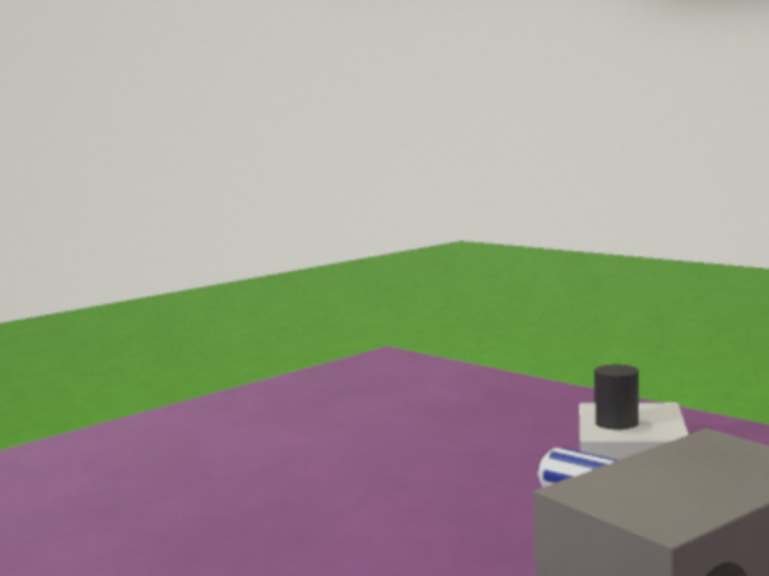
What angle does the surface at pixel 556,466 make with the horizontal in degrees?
53
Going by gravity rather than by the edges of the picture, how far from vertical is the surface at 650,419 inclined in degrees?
90
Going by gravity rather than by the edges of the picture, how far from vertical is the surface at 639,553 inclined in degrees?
0
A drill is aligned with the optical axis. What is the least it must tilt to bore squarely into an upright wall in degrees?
10
